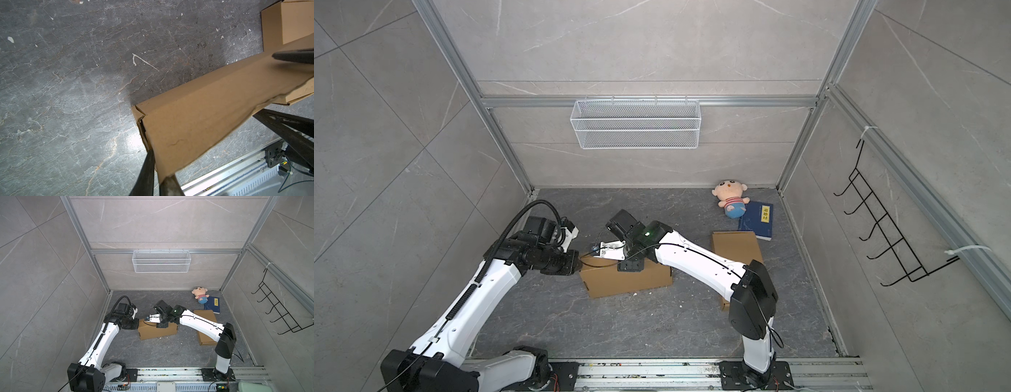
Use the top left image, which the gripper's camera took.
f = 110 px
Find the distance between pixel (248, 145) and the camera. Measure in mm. 366mm.
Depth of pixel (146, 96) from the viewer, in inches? 10.1in.
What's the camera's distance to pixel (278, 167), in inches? 16.3in.
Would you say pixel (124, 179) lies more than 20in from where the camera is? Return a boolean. False
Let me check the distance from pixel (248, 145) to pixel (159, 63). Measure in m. 0.390m.
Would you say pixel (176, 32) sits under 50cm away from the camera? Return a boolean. True
